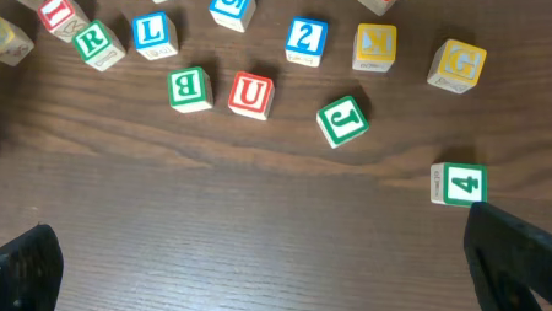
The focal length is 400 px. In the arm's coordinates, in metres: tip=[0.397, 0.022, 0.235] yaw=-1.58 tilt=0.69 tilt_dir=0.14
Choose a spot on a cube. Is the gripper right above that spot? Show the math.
Cube: at (459, 57)
Where the gripper would land: (287, 219)
Offset right in the image ≈ 0.136 m
Offset up in the image ≈ 0.123 m
Image right, in the arm's axes = (cos(yaw), sin(yaw)) = (cos(-1.58), sin(-1.58)) = (-0.009, -1.000)
Image up, in the arm's axes = (-sin(yaw), cos(yaw)) = (1.000, -0.009)
Move = offset right × image right + offset up × image up = 0.136 × (-0.009, -1.000) + 0.123 × (1.000, -0.009) = (0.122, -0.137) m
New position = tip + move = (0.397, 0.022) + (0.122, -0.137) = (0.519, -0.115) m
Distance to move = √(0.122² + (-0.137)²) = 0.183 m
Lined up (within 0.02 m)? 0.183 ≥ 0.02, so no
